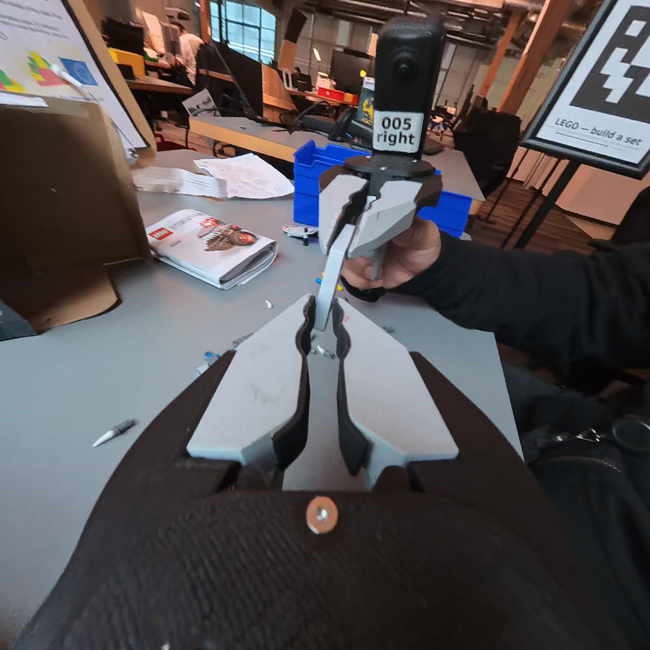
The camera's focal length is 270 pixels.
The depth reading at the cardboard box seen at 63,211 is 0.242 metres.
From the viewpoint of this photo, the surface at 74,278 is 0.257 metres away.
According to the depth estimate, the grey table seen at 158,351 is 0.218 metres from the camera.
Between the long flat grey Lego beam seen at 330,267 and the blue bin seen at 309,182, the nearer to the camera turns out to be the long flat grey Lego beam.
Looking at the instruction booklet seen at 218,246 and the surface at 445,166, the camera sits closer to the instruction booklet seen at 218,246.
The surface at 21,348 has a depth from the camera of 0.198 metres.
